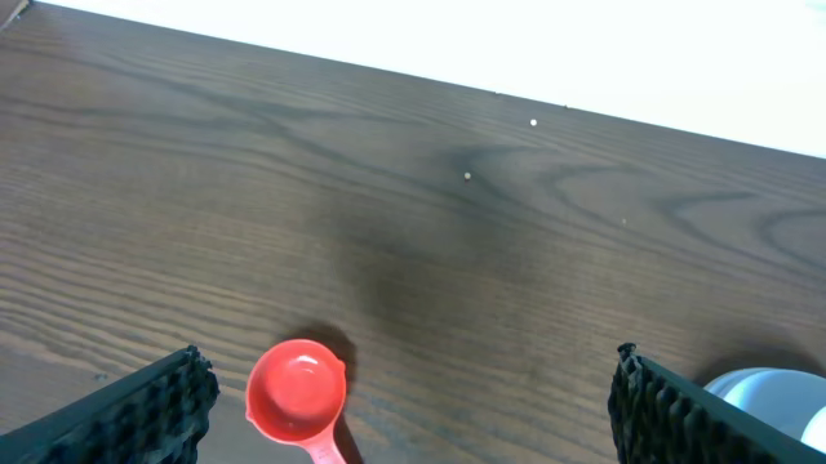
Prompt: what is distance of the red scoop to the camera
Report lengths in mm.
Response: 292 millimetres

Prompt: left shift needed to align gripper with the red scoop? Answer yes or no.
Response: yes

